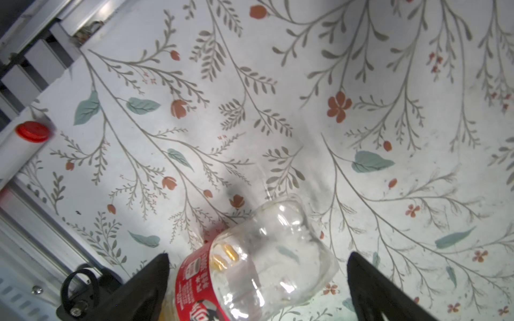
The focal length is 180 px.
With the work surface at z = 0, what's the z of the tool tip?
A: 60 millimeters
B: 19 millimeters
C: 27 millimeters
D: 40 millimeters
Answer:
A
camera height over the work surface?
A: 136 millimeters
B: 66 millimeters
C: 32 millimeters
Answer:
A
